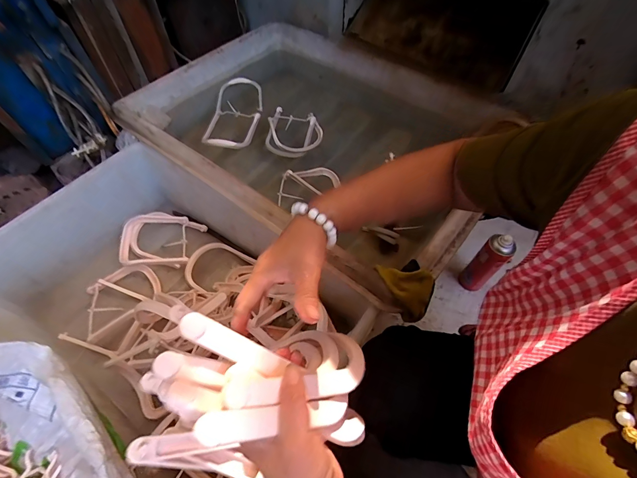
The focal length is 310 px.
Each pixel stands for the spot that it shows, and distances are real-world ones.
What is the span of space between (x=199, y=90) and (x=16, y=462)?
124.7 centimetres

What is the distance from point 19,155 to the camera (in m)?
1.061

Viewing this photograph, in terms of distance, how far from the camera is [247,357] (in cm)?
29.2

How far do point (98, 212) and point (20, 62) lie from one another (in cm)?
46.1

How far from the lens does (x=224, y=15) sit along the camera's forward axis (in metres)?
1.416

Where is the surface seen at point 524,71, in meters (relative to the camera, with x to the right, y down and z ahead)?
(0.659, -0.534, 0.993)

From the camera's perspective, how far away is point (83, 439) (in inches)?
16.13

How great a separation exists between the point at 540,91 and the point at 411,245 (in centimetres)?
71.5

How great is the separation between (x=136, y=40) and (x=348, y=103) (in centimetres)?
89.8

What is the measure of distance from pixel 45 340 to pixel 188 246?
41.9 cm

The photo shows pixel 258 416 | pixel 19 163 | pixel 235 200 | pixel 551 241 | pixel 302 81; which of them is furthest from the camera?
pixel 302 81

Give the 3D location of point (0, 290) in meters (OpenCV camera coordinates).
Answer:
(-0.847, 0.136, 0.828)

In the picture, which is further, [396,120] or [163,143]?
[396,120]

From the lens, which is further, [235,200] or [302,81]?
[302,81]

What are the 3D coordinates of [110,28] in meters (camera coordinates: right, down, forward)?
(-0.734, -0.745, 1.097)

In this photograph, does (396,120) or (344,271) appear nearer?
(344,271)

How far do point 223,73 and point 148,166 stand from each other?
1.993 feet

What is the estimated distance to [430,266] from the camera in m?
0.694

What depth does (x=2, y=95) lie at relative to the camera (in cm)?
92.7

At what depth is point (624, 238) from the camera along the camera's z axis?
193 mm

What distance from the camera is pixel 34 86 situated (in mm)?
947

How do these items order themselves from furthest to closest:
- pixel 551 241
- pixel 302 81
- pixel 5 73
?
pixel 302 81 > pixel 5 73 > pixel 551 241

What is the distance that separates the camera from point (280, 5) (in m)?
1.594
